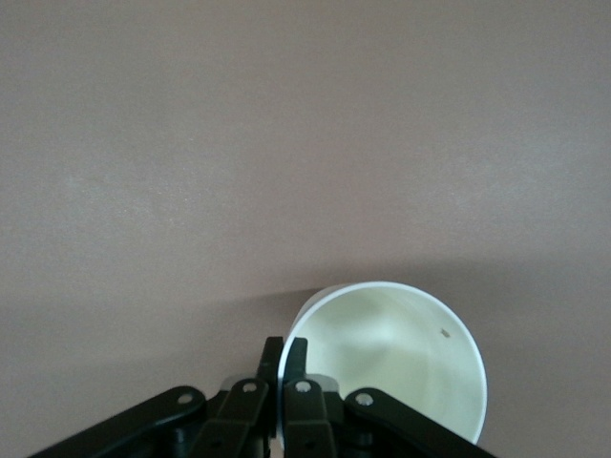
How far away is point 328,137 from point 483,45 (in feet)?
0.38

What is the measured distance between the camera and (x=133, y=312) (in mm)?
215

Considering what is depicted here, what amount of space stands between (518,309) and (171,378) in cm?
21.4

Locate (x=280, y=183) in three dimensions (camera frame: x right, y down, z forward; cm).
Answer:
(-1.7, -3.0, 22.3)

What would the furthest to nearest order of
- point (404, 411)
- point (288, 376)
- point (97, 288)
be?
1. point (97, 288)
2. point (288, 376)
3. point (404, 411)

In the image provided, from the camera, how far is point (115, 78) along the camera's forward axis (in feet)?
0.72

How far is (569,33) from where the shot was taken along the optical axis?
9.33 inches

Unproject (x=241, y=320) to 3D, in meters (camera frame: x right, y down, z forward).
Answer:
(-0.040, 0.051, 0.218)

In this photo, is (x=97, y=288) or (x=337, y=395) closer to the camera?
(x=337, y=395)

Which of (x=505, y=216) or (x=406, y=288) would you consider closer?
(x=406, y=288)

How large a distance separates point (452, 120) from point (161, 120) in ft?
0.59

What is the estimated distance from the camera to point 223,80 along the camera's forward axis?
0.734 feet

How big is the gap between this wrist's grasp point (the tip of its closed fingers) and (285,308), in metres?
0.06

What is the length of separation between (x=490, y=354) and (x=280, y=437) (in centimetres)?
16.3

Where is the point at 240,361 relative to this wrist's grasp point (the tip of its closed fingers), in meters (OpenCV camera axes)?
(-0.030, 0.013, 0.053)

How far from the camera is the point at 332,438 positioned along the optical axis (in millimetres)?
91

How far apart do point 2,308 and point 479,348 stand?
0.928 feet

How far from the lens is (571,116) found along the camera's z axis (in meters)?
0.23

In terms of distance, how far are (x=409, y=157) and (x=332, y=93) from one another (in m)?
0.06

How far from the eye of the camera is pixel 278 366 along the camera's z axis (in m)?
0.14

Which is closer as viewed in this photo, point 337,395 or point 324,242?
point 337,395

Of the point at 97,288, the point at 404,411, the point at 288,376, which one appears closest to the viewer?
the point at 404,411

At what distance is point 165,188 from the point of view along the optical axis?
219 millimetres

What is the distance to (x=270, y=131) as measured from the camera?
0.22 metres

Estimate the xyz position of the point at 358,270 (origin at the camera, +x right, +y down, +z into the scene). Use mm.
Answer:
(30, 22, 223)

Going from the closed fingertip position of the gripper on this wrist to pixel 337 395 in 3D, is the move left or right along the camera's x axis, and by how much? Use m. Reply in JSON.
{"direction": "right", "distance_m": 0.020}

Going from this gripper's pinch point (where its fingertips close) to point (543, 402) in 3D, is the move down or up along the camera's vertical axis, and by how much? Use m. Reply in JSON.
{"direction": "down", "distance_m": 0.042}
